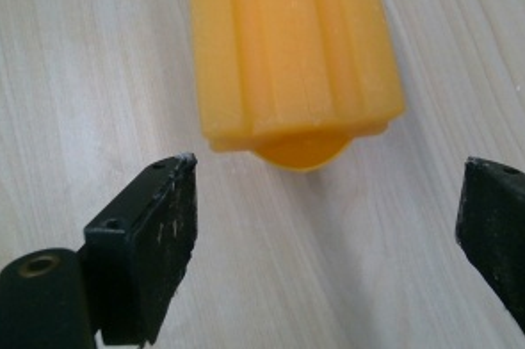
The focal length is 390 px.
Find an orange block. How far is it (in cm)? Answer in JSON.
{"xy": [299, 82], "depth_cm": 13.3}
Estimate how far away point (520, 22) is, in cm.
24.5
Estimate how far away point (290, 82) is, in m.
0.133
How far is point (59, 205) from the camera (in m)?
0.203
